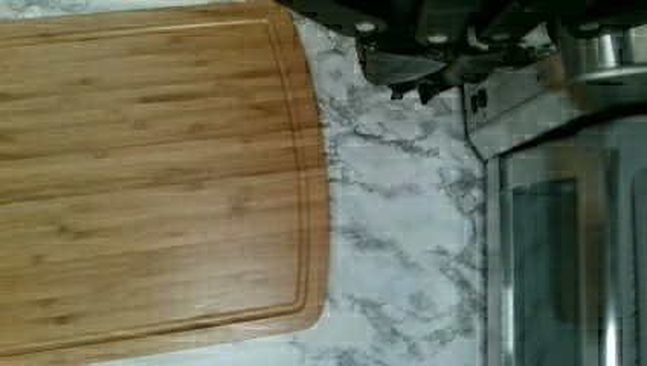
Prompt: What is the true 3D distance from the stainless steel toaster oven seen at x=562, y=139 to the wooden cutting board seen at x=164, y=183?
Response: 12.2 in.

